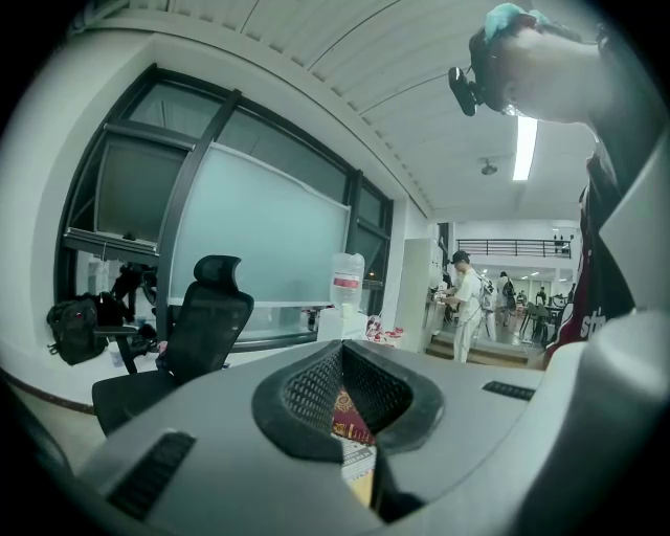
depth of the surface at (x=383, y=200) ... 261.6 cm
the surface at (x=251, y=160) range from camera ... 112.4 cm
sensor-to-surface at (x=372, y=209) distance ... 249.2 cm
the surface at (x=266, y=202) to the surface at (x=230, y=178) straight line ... 36.0 cm
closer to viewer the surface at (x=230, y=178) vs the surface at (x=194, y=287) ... the surface at (x=194, y=287)
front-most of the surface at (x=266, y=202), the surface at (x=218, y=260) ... the surface at (x=218, y=260)
